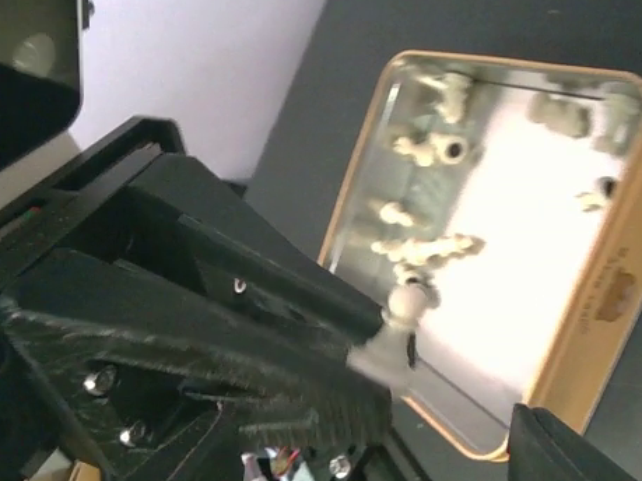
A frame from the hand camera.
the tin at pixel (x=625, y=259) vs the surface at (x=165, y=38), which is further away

I'd go with the surface at (x=165, y=38).

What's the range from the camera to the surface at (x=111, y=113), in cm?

About 60.3 cm.

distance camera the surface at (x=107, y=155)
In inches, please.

Somewhere near 6.2 in.

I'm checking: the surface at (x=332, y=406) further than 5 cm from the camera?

Yes

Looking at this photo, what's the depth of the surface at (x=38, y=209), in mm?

Around 135 mm.

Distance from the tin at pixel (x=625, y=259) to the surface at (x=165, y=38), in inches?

Estimated: 20.2 in.

